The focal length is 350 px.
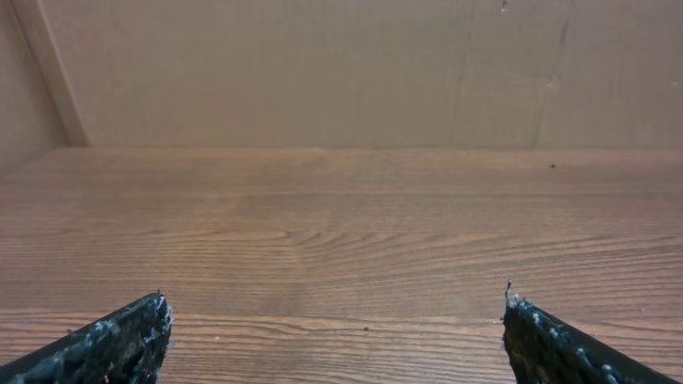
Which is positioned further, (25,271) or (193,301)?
(25,271)

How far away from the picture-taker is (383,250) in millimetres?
374

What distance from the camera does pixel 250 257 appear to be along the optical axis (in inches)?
14.41

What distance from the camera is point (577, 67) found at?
54.5 centimetres

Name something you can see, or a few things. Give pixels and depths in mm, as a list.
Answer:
- plain tan back panel [321,64]: 556 mm

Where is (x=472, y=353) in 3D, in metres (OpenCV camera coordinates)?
(0.100, 0.125, 0.267)

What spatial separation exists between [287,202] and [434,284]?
0.721ft

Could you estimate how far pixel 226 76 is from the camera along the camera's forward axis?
570 millimetres

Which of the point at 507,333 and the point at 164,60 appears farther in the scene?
the point at 164,60

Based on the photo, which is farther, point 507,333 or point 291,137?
point 291,137

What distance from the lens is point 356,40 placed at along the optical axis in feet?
1.758

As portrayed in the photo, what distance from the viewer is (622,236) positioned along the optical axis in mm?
389

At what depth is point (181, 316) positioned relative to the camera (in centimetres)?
30.1

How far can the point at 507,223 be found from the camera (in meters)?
0.414

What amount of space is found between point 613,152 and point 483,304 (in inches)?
18.36

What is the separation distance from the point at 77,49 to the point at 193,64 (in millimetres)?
190

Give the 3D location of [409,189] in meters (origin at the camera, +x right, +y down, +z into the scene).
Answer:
(0.092, -0.005, 0.484)

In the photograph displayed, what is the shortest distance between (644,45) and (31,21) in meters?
0.953
